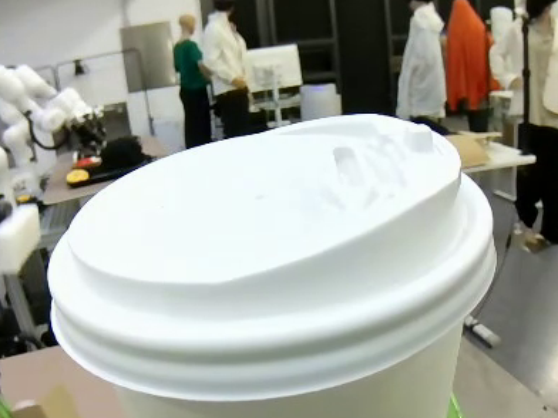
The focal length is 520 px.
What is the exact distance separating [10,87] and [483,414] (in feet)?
7.632

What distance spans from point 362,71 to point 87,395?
620.5 cm

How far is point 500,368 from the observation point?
6.666 ft

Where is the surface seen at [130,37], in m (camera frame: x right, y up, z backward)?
(-1.659, 1.966, -5.511)

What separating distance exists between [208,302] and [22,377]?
0.919 m

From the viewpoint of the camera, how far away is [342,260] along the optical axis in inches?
2.54

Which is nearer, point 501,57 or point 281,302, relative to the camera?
point 281,302

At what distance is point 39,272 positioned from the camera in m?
2.380

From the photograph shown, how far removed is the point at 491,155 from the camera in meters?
1.930

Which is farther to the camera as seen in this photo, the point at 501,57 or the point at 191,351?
the point at 501,57

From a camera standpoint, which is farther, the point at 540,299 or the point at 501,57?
the point at 501,57

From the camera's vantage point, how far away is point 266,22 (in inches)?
233.90

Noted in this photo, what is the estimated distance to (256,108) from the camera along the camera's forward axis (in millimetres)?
4955

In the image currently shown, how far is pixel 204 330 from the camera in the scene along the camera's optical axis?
0.210 feet

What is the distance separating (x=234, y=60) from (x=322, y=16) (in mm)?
2463

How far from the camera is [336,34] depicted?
20.393 ft

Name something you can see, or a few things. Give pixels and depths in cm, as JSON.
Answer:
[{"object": "tall white lidded cup", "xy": [278, 344], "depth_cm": 6.2}]

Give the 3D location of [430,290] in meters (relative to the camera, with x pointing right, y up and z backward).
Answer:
(0.020, -0.011, -0.067)
